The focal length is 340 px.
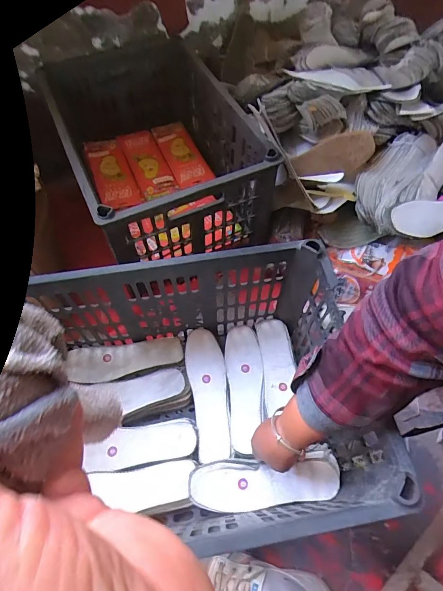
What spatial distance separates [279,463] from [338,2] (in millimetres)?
1516

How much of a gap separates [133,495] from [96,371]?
0.216 metres

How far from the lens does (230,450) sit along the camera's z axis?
559 millimetres

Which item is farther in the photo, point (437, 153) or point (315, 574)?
point (437, 153)

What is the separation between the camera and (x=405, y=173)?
2.280 feet

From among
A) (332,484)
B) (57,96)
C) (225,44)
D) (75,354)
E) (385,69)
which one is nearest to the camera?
(332,484)

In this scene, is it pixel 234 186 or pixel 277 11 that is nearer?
pixel 234 186

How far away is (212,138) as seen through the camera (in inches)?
34.39

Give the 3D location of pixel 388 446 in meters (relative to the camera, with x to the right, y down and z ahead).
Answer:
(0.183, 0.165, 0.376)

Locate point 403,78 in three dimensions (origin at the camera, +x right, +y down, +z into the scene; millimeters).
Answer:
(382, -455, 723)

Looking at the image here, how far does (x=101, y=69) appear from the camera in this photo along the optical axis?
2.841 feet

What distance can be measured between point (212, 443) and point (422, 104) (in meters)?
0.781

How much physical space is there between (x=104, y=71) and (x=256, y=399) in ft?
2.848

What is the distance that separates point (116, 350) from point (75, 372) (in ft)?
0.262

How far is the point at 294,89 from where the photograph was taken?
0.727 metres

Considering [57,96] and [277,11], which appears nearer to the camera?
[57,96]

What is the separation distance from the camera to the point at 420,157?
70.5cm

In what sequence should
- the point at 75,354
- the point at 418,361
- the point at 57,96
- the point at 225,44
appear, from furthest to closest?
the point at 225,44
the point at 57,96
the point at 75,354
the point at 418,361

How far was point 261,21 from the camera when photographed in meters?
1.072

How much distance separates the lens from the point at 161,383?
623mm

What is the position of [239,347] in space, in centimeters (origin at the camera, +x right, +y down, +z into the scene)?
(3.4, 9.9, 65.8)

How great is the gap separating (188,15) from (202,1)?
5.5 centimetres

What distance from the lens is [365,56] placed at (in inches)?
30.67
